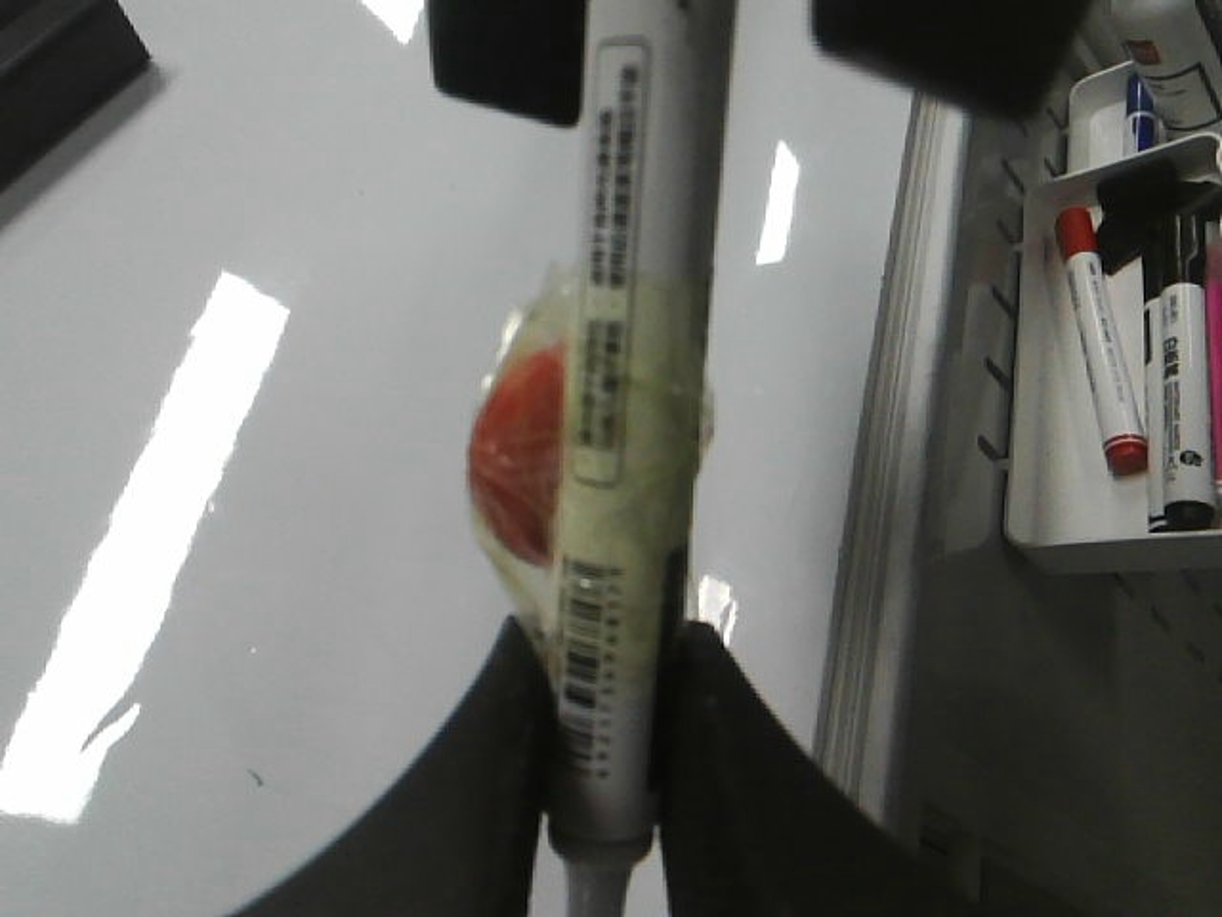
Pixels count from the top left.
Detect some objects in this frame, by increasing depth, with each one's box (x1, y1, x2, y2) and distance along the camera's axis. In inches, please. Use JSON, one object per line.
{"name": "red marker", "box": [1056, 208, 1148, 476], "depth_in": 15.1}
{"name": "white plastic tray", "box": [1006, 134, 1222, 573], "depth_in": 15.2}
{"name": "blue marker", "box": [1125, 75, 1159, 157], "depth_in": 20.0}
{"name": "white plastic tray", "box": [1067, 63, 1134, 172], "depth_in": 21.4}

